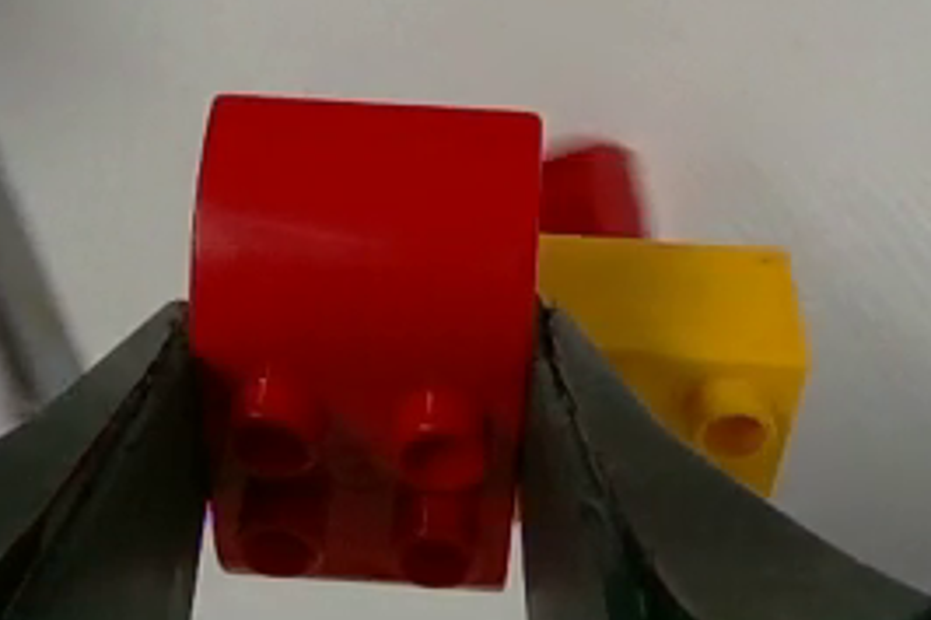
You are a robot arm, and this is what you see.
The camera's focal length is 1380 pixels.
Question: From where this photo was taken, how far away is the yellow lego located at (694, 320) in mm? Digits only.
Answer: 155

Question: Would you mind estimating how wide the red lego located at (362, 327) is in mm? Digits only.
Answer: 31

